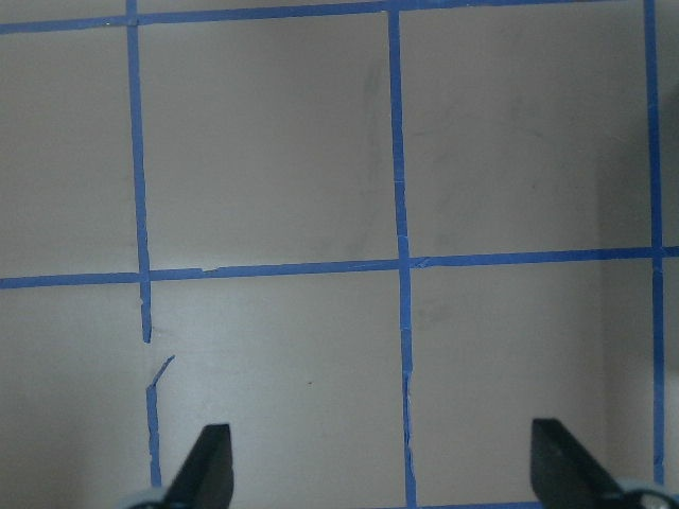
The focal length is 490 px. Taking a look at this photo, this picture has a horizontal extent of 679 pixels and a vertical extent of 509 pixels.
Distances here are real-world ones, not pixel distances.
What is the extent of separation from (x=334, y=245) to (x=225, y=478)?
1.107ft

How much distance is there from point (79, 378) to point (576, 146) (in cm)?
52.4

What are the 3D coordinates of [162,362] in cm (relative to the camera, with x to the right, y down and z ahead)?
(-17.6, 10.7, 47.2)

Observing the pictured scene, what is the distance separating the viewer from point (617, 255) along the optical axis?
1.525 ft

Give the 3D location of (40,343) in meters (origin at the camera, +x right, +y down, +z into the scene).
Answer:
(-0.294, 0.089, 0.471)

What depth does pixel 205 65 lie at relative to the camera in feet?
1.51

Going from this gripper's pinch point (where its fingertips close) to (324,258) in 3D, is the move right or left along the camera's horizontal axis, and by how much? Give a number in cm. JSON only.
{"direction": "left", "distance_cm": 3.2}

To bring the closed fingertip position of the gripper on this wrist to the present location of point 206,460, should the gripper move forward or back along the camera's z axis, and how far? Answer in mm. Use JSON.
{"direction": "back", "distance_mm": 38}

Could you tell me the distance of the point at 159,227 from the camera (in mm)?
466

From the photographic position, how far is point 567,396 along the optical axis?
47.2 cm

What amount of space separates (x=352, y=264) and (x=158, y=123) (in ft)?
0.74

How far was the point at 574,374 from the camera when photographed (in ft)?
1.54

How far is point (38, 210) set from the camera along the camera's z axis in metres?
0.47

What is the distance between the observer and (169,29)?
45.8 cm

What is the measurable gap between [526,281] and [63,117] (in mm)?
466

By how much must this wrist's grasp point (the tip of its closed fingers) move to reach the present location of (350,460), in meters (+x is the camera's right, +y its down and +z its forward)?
(-0.006, 0.144, 0.316)

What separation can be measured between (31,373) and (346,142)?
0.38 m

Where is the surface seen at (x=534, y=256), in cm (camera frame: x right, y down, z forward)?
(17.9, 0.5, 46.6)

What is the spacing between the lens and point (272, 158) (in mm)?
463

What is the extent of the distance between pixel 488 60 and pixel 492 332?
0.840 feet

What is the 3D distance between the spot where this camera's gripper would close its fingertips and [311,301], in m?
0.31

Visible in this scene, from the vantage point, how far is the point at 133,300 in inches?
18.46
